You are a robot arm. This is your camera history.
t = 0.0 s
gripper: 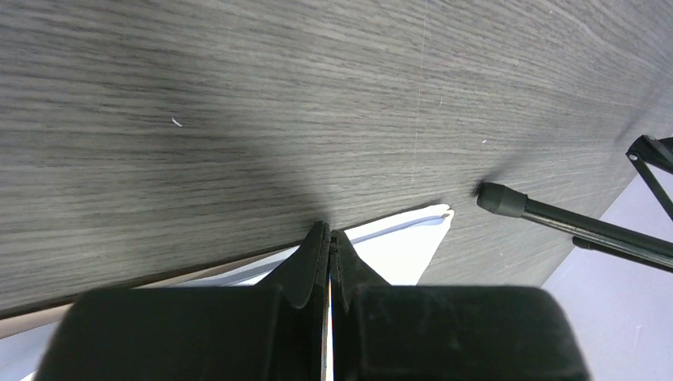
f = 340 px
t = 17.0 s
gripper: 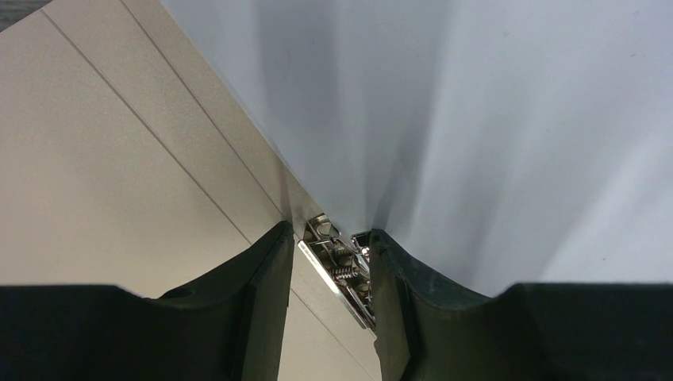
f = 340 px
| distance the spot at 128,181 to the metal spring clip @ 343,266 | 0.096 m |
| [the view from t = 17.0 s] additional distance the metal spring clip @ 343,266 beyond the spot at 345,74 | 0.055 m |
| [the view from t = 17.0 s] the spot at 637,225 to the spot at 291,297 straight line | 0.176 m |
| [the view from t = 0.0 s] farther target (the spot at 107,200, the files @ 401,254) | the files @ 401,254 |
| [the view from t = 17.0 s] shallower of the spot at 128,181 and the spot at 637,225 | the spot at 128,181 |
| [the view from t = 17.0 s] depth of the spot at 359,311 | 0.182 m |
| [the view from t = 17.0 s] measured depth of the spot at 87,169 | 0.124 m |
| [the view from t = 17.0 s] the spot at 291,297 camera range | 0.178 m |
